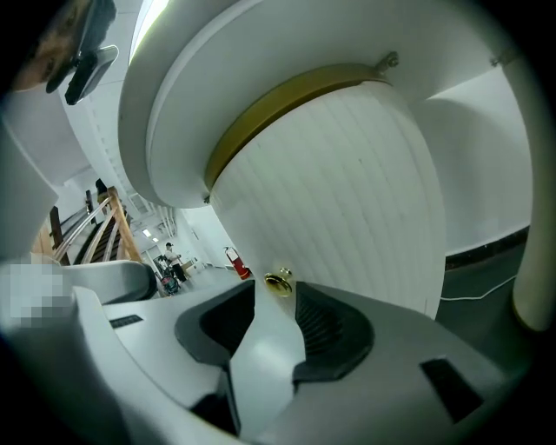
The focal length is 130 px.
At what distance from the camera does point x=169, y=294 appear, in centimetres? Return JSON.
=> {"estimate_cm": 233}
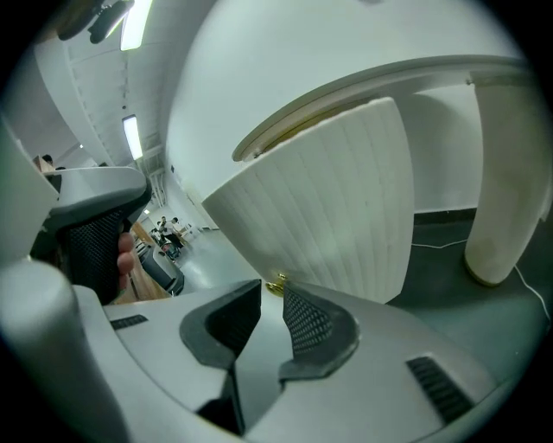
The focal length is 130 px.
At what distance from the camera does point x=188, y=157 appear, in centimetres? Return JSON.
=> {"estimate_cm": 175}
